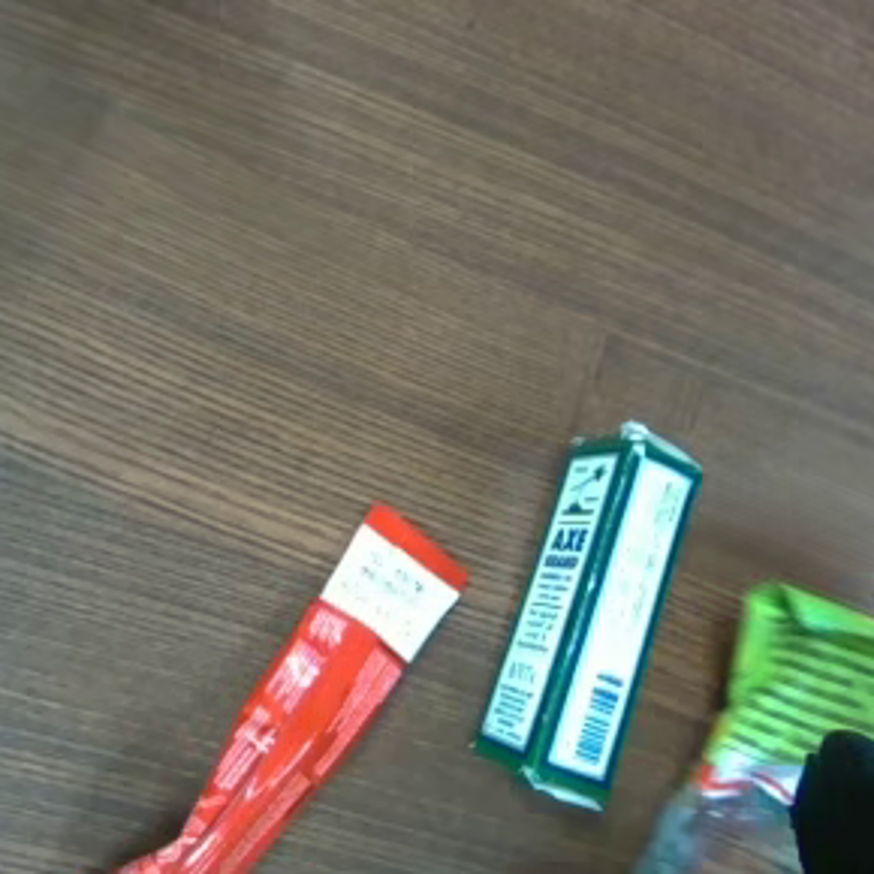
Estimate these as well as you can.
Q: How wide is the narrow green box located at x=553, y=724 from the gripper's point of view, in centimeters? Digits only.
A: 3.6
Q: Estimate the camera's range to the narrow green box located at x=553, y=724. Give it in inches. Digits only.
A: 9.9
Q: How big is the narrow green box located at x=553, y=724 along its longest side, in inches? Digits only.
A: 3.9
